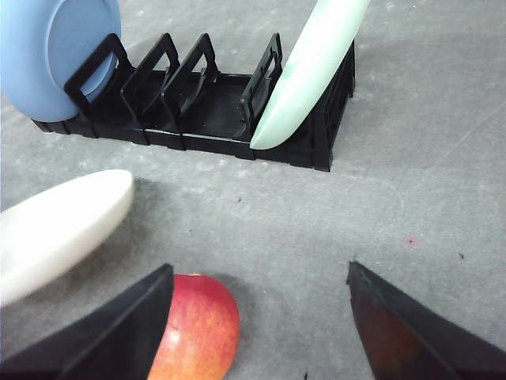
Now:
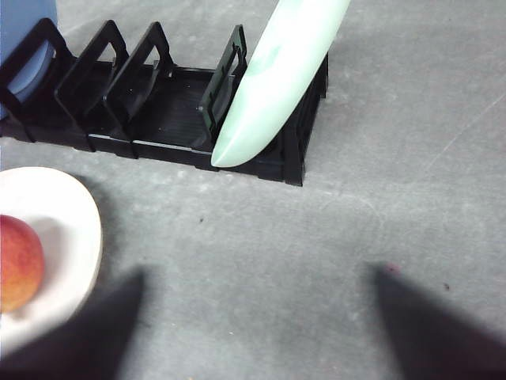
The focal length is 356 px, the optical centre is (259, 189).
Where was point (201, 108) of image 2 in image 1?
[242, 100]
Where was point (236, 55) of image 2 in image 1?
[273, 60]
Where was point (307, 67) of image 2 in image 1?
[333, 56]
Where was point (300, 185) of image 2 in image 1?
[328, 171]
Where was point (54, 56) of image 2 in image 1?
[116, 67]
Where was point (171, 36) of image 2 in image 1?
[216, 49]
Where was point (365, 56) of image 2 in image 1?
[390, 61]
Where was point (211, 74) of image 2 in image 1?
[249, 77]
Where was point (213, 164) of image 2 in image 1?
[250, 147]
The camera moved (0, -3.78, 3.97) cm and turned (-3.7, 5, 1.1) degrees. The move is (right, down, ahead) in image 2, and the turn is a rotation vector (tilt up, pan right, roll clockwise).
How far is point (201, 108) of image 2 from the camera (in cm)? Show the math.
Same point in image 1: (242, 100)
Lens distortion: small
With the camera's turn undone = (242, 100) rotated by (3.7, -5, -1.1) degrees = (208, 75)
Shift in y = 75 - 108 = -33 px
Pixels from centre = 75 - 189 = -114 px
Depth = (focal length · move down - pixels from centre · move ahead) / shift = (356 · (-3.78) - (-114) · 3.97) / (-33) = (-1345.68 - (-452.58)) / (-33) = -893.1 / (-33) = 27.1 cm
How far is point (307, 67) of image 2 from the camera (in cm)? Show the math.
Same point in image 1: (333, 56)
Lens distortion: small
With the camera's turn undone = (333, 56) rotated by (3.7, -5, -1.1) degrees = (300, 30)
Shift in y = 30 - 67 = -37 px
Pixels from centre = 30 - 189 = -159 px
Depth = (focal length · move down - pixels from centre · move ahead) / shift = (356 · (-3.78) - (-159) · 3.97) / (-37) = (-1345.68 - (-631.23)) / (-37) = -714.45 / (-37) = 19.3 cm
